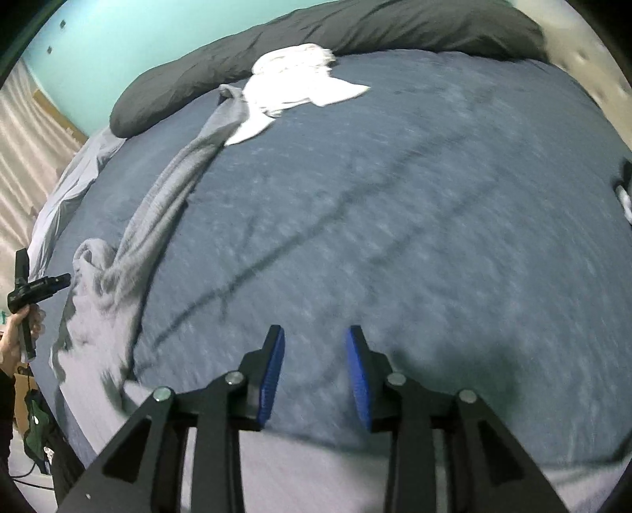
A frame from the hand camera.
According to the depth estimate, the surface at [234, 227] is 11.1 inches from the camera.
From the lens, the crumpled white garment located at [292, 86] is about 17.0 inches away.
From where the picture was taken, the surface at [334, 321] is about 7.9 inches away.
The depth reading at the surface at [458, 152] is 9.3 inches.
